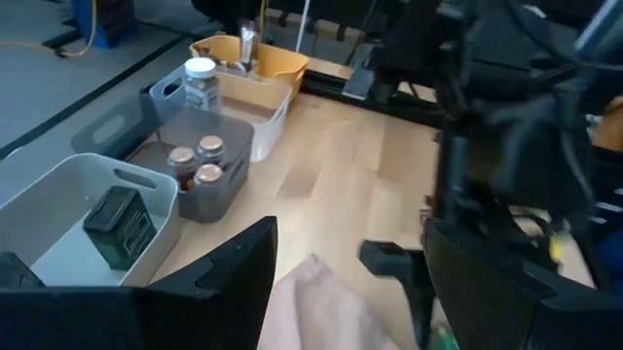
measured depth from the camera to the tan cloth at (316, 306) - 14 in
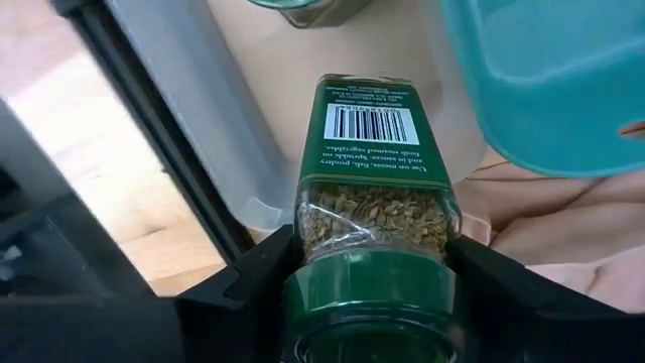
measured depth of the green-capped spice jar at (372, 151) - 4 in
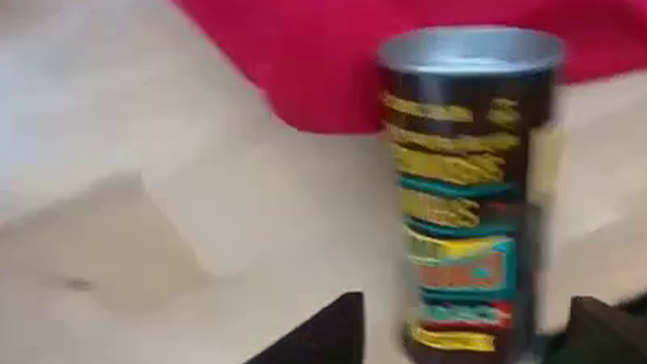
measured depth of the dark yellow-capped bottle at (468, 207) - 5 in
